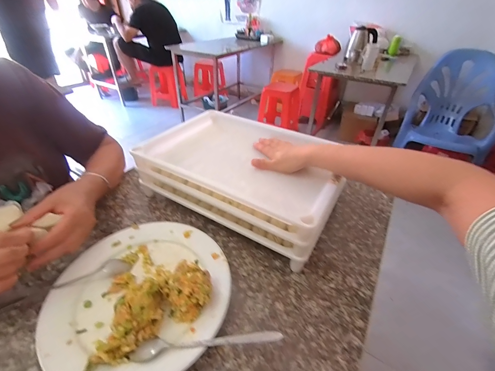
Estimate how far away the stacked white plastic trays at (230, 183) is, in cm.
50.0
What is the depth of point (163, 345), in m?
0.288
